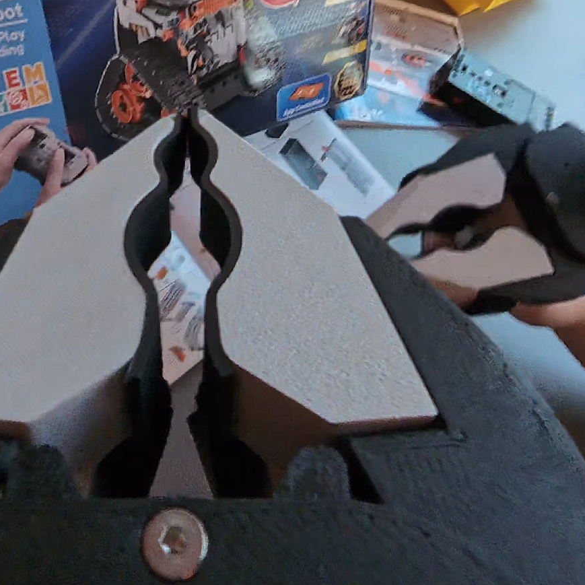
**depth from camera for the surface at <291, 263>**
9 cm

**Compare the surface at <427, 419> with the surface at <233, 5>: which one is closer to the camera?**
The surface at <427, 419>

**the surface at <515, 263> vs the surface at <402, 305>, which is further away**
The surface at <515, 263>

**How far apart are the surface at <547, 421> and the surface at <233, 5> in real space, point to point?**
32 cm

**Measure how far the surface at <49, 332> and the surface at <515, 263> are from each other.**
25 cm

